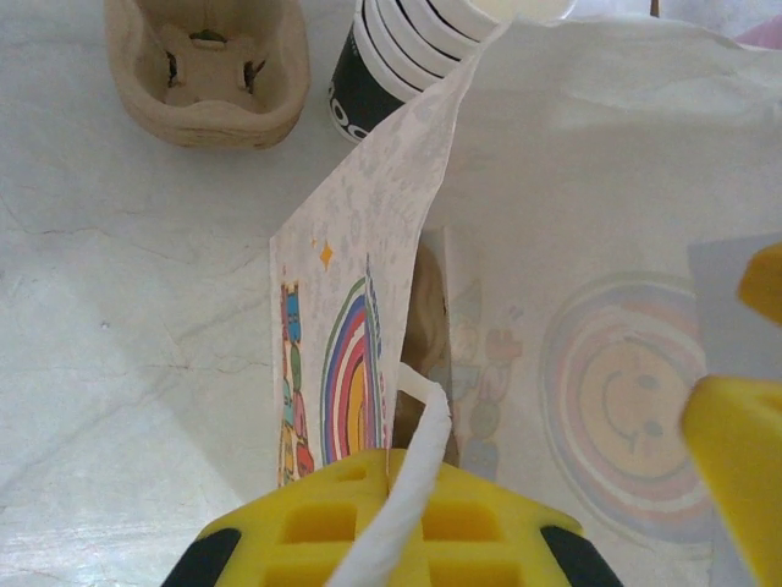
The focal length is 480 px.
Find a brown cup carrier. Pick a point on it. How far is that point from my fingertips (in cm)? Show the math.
Where the fingertips would meet: pixel (388, 476), depth ~ 9.3 cm
Brown cup carrier: pixel (210, 73), depth ~ 30.1 cm
Ahead = object depth - fingertip depth = 30.1 - 9.3 = 20.8 cm
Right of the fingertips ~ -11.0 cm
Down from the fingertips ~ -17.5 cm
Total distance = sqrt(ahead**2 + right**2 + down**2) = sqrt(20.8**2 + (-11.0)**2 + (-17.5)**2) = 29.3 cm
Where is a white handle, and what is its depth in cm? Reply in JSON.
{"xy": [368, 565], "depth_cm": 5.5}
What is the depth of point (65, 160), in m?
0.29
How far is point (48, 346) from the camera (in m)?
0.28
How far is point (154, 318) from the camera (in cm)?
30.3
